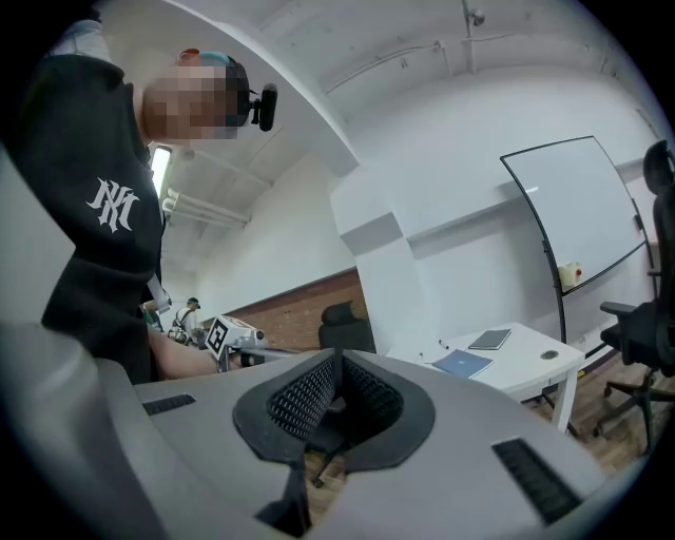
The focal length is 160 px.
Tell me the distance from the camera to the point at (402, 377). (Unit: millimeters) -> 68 millimeters
Please tell me the depth of the point at (410, 328) as seen from the camera. (Unit: millimeters) -> 920 millimeters
Relative to the point at (410, 299), how far back does the point at (347, 274) sit in millimeters? -> 457 millimeters
What distance is the point at (339, 194) from the camera at in millimeters? -> 1118 millimeters
What distance separates the point at (391, 145) from the camera in millimeters? -> 1112 millimeters
depth of the point at (444, 240)
(Unit: millimeters) -> 1014 millimeters
Estimate the true distance between the point at (391, 145) and the point at (410, 328). (Unit: millimeters) -> 1450 millimeters
